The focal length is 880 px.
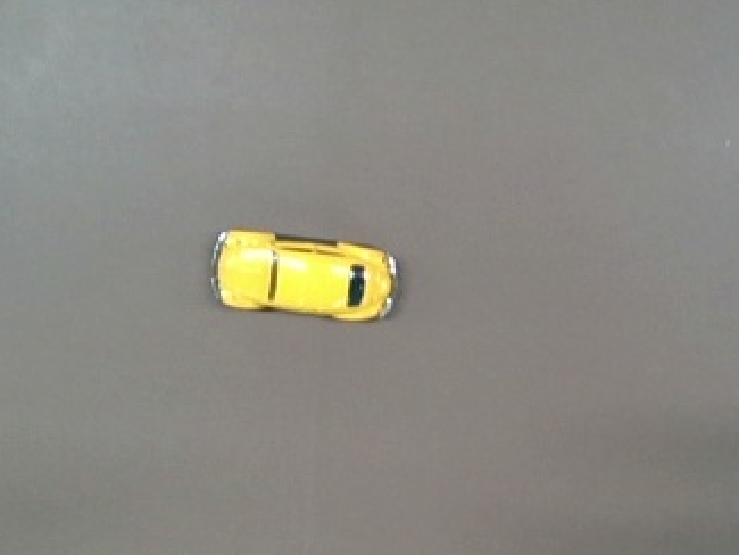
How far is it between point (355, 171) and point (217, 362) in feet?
0.492

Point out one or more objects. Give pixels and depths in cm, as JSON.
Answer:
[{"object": "car", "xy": [305, 274], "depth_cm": 52.2}]

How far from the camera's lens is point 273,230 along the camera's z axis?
558 millimetres

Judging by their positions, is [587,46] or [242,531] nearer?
[587,46]

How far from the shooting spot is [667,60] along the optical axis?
0.532 metres

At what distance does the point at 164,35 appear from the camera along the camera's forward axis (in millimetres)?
549

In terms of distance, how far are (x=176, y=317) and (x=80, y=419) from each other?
0.093 metres

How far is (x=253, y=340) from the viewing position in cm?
56.5

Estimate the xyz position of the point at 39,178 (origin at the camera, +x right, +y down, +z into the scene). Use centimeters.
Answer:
(-20.3, -6.0, 56.2)

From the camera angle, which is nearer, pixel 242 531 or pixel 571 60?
pixel 571 60

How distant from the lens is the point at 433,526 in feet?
1.863

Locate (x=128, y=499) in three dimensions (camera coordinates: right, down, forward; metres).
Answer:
(-0.157, 0.146, 0.579)

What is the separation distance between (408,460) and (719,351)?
212mm

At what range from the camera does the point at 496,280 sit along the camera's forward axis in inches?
21.71

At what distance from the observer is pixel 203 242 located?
561mm

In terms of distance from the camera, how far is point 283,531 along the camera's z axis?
1.885 feet

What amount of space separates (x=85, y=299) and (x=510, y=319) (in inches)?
10.58
